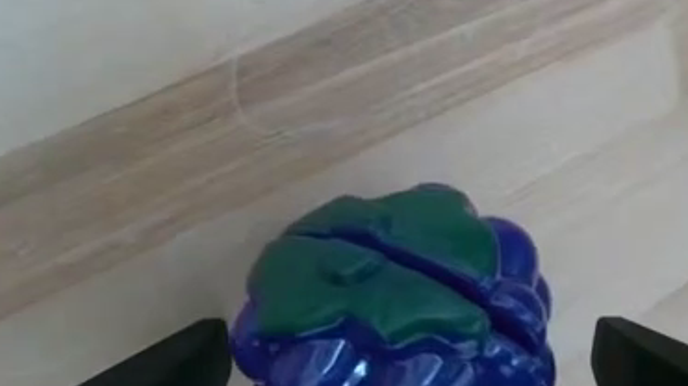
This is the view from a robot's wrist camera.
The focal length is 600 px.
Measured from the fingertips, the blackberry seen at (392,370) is 1.1in away.
